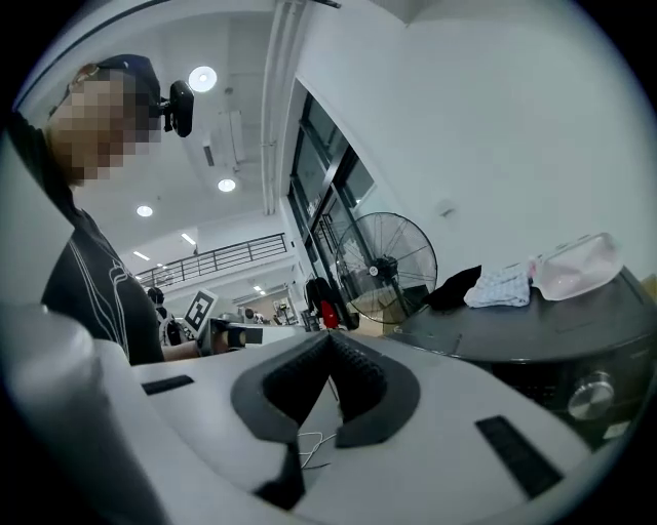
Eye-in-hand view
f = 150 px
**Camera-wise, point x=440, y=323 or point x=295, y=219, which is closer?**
It looks like point x=440, y=323 is nearer.

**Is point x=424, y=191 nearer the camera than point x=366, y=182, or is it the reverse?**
The closer one is point x=424, y=191.

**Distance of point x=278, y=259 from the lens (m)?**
Looks like 5.16m.

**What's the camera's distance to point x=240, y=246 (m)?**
5.07m.

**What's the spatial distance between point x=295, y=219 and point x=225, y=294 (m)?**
That's roughly 3.59m.

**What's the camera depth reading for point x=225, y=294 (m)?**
The depth is 4.72m.

